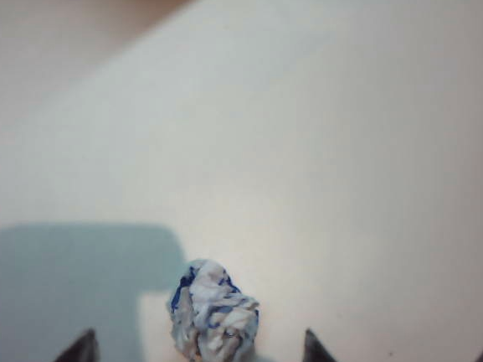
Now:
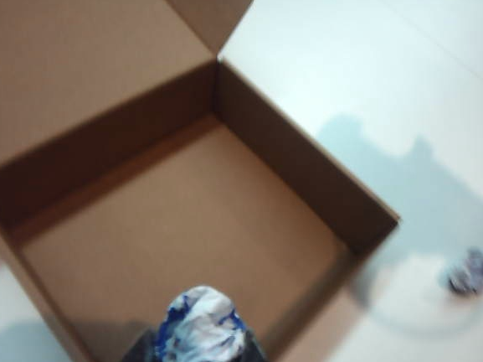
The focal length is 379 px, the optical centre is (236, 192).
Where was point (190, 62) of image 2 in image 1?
out of view
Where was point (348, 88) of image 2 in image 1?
out of view
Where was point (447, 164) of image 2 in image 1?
out of view
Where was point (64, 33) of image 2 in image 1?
out of view
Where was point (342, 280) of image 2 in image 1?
out of view
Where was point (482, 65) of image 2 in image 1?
out of view
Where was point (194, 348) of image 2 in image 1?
moved
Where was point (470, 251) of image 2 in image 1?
out of view
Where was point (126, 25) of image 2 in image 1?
out of view
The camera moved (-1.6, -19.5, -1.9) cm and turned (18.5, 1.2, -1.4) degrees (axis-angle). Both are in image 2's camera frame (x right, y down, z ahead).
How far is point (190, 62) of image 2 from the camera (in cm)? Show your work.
In image 1: out of view, so can't triangulate
Depth by eye ~ 29.9 cm
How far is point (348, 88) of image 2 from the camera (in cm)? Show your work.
In image 1: out of view, so can't triangulate
Depth by eye ~ 40.6 cm
